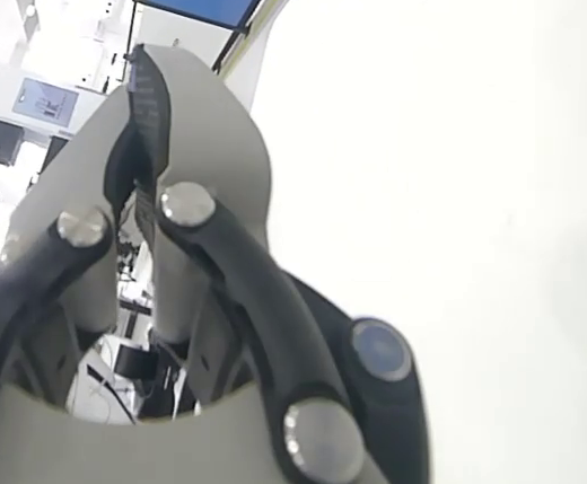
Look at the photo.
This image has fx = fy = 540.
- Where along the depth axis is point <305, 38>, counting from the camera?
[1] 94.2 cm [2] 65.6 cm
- [2] 65.6 cm
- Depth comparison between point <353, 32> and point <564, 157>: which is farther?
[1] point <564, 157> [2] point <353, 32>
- [2] point <353, 32>
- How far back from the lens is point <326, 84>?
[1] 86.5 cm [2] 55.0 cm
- [2] 55.0 cm
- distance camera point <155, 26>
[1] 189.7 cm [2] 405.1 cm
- [2] 405.1 cm
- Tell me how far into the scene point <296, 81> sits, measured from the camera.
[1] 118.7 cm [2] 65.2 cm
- [2] 65.2 cm
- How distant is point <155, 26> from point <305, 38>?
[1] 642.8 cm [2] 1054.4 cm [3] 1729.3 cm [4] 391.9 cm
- [4] 391.9 cm
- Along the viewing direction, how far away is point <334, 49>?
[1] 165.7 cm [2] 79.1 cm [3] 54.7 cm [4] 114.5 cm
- [3] 54.7 cm
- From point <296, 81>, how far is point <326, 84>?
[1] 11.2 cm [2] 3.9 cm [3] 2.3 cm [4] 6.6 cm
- [1] 11.2 cm
